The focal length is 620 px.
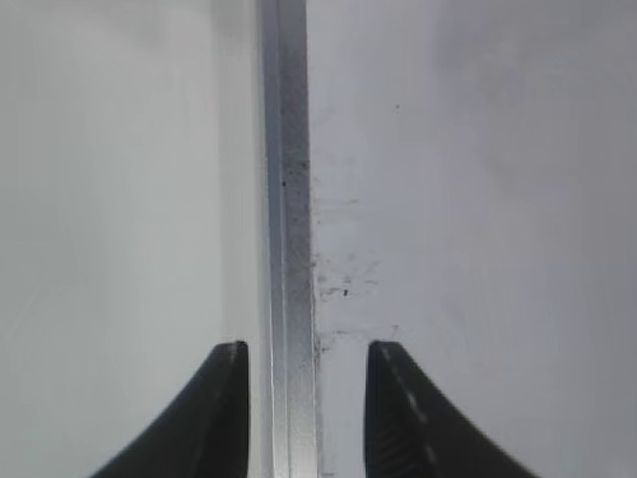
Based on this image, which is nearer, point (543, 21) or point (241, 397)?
point (241, 397)

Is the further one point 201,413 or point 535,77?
point 535,77

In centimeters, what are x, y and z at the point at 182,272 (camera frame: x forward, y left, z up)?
(23.5, 5.1, -1.3)

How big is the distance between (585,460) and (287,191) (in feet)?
0.540

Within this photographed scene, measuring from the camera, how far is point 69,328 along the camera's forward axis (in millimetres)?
229

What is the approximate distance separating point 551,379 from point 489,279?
4.8 cm

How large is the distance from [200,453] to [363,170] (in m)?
0.171

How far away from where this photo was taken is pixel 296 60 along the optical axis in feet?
0.762

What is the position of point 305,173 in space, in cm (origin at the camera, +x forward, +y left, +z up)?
(23.6, 0.5, 2.5)

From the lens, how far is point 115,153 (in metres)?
0.228

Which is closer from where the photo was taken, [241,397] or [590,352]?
[241,397]

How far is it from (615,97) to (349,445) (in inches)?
6.82

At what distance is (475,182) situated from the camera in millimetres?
247

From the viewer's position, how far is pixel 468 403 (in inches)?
9.97

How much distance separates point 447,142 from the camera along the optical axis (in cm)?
24.4

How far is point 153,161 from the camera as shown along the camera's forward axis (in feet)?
0.756

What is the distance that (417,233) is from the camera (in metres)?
0.244

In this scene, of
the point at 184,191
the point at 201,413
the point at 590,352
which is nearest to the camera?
the point at 201,413

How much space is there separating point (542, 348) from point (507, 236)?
48mm

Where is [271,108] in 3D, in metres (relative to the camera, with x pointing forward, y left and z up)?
(0.233, 0.017, 0.049)

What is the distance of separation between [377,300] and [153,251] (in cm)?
8.7

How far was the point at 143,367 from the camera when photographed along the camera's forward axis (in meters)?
0.235

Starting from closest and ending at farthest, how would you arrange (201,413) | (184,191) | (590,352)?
1. (201,413)
2. (184,191)
3. (590,352)
